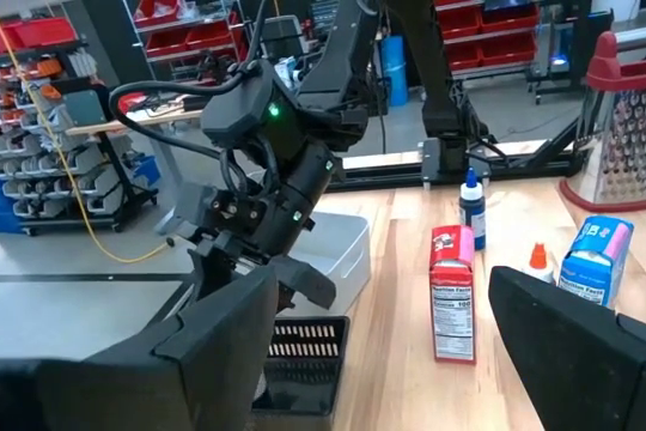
To put the bottle @ (471, 189) at the image centre by sliding the object itself, should it move right or left?
(A) left (B) right
-> (A)
Should a person facing the camera turn right to look at the red carton @ (452, 292)?
(A) no (B) yes
-> (A)
